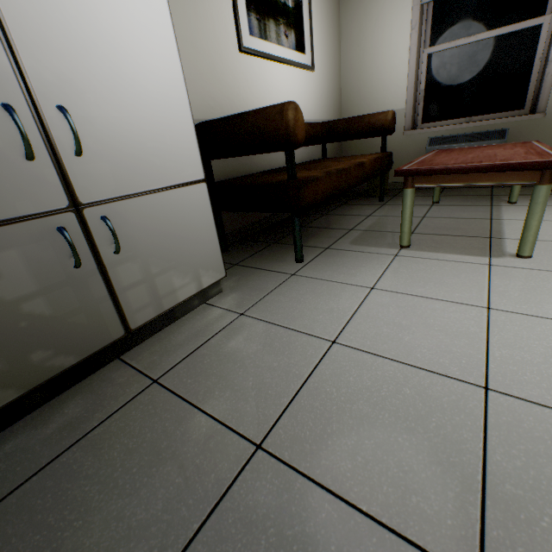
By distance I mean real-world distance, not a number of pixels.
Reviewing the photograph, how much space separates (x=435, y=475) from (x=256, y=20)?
3218 millimetres

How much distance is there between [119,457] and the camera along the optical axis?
785 mm

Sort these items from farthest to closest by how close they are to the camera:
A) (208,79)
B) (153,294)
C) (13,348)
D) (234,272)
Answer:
(208,79) → (234,272) → (153,294) → (13,348)

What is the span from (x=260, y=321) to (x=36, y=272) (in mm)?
854

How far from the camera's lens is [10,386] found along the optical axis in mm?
879

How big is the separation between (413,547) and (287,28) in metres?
3.68

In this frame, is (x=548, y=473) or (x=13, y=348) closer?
(x=548, y=473)

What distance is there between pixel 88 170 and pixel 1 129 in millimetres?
225

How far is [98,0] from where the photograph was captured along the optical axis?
917 millimetres

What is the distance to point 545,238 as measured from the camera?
180 centimetres

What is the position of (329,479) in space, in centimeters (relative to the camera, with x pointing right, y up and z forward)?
(13, -49, 67)

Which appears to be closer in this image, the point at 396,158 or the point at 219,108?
the point at 219,108

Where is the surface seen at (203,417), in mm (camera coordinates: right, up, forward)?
(-227, -448, 871)

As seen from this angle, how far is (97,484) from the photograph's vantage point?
72 cm

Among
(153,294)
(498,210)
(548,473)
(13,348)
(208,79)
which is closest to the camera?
(548,473)

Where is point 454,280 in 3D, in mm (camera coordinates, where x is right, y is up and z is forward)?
(936, -25, 1451)

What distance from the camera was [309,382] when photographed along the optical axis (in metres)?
0.95

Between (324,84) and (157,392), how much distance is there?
153 inches

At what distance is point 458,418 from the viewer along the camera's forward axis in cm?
77

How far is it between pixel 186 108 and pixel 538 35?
3787 mm

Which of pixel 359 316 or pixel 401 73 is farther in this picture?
pixel 401 73

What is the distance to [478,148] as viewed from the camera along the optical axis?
2.37m

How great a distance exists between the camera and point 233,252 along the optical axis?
7.55ft
